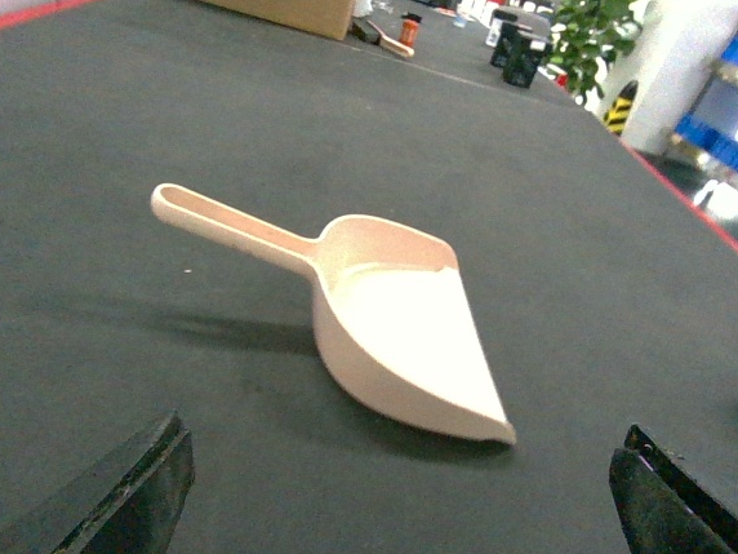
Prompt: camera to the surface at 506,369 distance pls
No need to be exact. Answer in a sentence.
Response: The camera sees the surface at 506,369 at a depth of 0.47 metres.

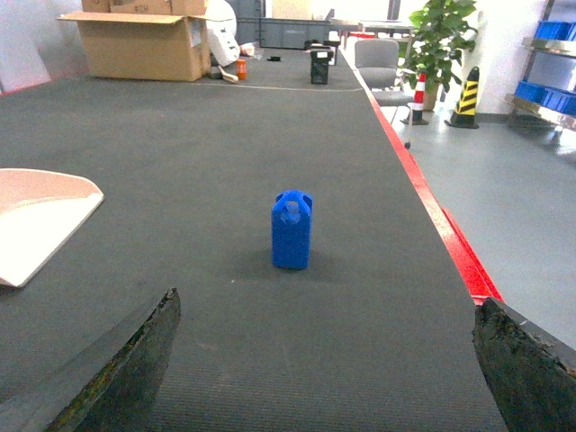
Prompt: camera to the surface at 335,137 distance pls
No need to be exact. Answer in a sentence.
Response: The camera sees the surface at 335,137 at a depth of 0.96 metres.

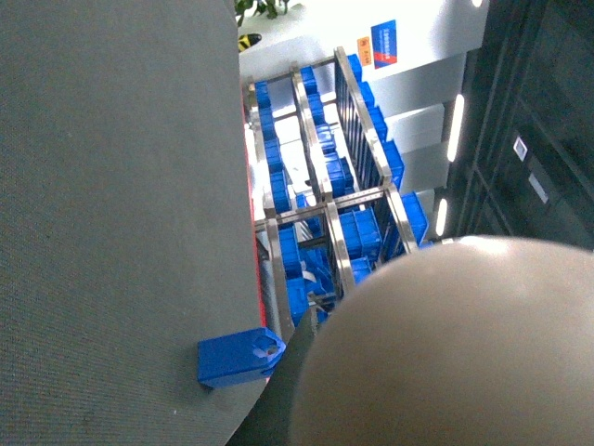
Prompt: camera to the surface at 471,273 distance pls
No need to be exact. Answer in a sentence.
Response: The camera sees the surface at 471,273 at a depth of 0.08 metres.

